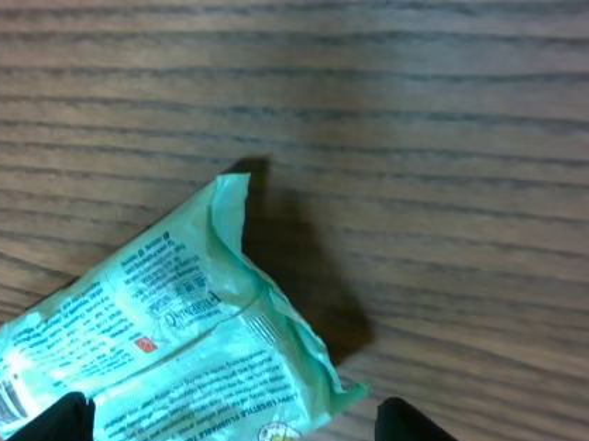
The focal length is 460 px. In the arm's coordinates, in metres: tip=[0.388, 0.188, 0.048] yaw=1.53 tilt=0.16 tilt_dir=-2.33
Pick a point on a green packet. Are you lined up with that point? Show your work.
Green packet: pixel (174, 336)
Going straight down, the gripper lands at: (259, 348)
Offset right in the image ≈ -0.024 m
Offset up in the image ≈ 0.002 m
Image right, in the arm's axes = (cos(yaw), sin(yaw)) = (cos(1.53), sin(1.53)) = (0.041, 0.999)
Image up, in the arm's axes = (-sin(yaw), cos(yaw)) = (-0.999, 0.041)
Move = offset right × image right + offset up × image up = -0.024 × (0.041, 0.999) + 0.002 × (-0.999, 0.041) = (-0.003, -0.024) m
Target = tip + move = (0.388, 0.188) + (-0.003, -0.024) = (0.385, 0.164) m
Length of the move = √((-0.003)² + (-0.024)²) = 0.024 m
Lined up (within 0.02 m)? 0.024 ≥ 0.02, so no
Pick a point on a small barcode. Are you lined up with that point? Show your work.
Small barcode: pixel (2, 407)
Going straight down, the gripper lands at: (259, 348)
Offset right in the image ≈ -0.081 m
Offset up in the image ≈ -0.028 m
Image right, in the arm's axes = (cos(yaw), sin(yaw)) = (cos(1.53), sin(1.53)) = (0.041, 0.999)
Image up, in the arm's axes = (-sin(yaw), cos(yaw)) = (-0.999, 0.041)
Move = offset right × image right + offset up × image up = -0.081 × (0.041, 0.999) + (-0.028) × (-0.999, 0.041) = (0.025, -0.082) m
Target = tip + move = (0.388, 0.188) + (0.025, -0.082) = (0.413, 0.106) m
Length of the move = √(0.025² + (-0.082)²) = 0.086 m
Lined up (within 0.02 m)? 0.086 ≥ 0.02, so no
